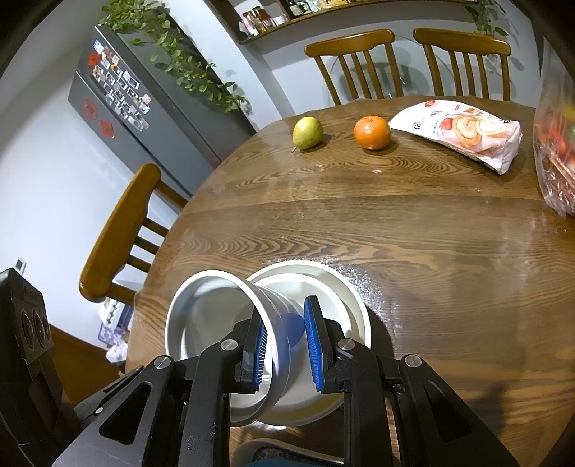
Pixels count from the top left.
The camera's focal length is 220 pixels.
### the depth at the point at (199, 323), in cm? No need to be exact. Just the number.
13

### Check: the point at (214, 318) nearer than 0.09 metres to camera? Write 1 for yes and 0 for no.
0

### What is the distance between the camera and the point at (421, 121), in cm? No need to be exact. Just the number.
27

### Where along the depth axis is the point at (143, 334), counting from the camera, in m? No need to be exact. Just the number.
0.32

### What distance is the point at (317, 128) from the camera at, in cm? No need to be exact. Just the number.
35

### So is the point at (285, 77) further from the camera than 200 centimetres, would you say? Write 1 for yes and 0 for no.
0

